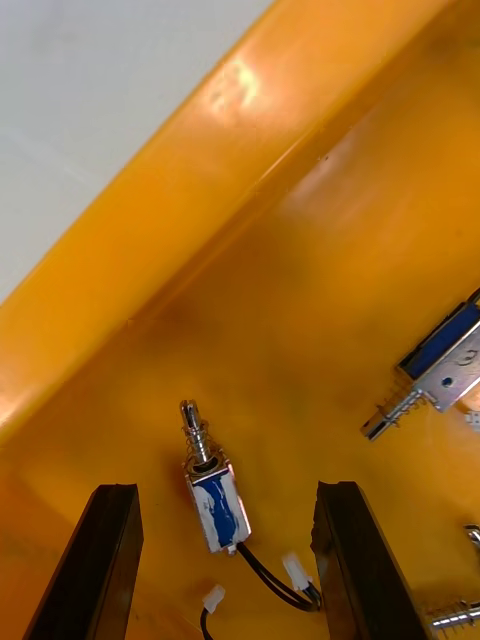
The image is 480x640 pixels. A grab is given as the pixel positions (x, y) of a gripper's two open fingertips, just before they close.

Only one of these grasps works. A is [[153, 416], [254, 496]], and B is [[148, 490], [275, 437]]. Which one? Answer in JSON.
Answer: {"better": "B", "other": "finger_hits_object"}

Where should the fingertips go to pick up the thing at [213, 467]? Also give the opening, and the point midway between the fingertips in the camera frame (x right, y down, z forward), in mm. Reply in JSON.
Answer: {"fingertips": [[161, 478], [265, 448]], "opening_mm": 39, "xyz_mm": [-6, 53, 136]}

